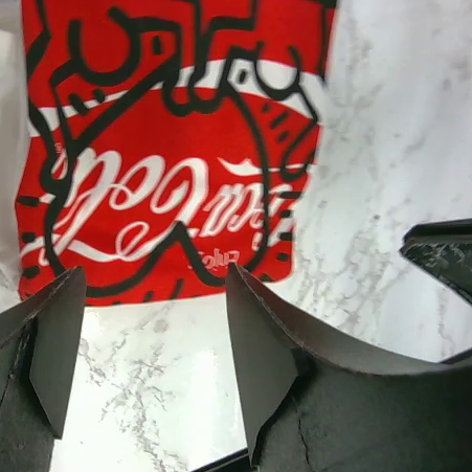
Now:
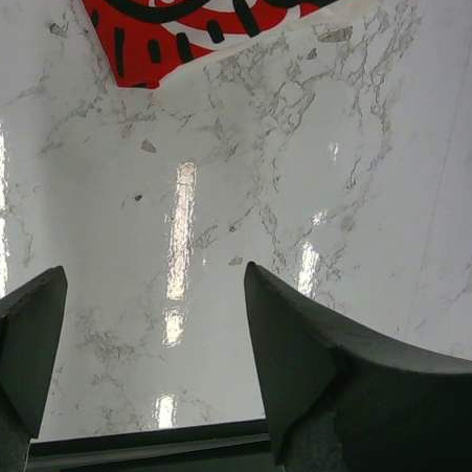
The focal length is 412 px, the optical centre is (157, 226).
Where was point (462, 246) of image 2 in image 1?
hidden
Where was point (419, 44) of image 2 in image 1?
hidden
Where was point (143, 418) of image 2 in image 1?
out of view
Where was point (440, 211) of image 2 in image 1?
hidden
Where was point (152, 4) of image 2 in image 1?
moved
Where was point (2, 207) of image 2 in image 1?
out of view
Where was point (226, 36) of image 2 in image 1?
moved
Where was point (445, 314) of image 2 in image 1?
hidden
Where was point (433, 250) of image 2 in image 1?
hidden
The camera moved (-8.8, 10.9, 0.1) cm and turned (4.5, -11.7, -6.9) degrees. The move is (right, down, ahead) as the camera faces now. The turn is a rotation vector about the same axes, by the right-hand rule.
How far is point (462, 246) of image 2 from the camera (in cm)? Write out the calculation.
Same point in image 1: hidden, so can't triangulate
Depth ≈ 34.2 cm
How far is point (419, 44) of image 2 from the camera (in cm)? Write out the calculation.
Same point in image 1: hidden, so can't triangulate
Depth ≈ 28.9 cm
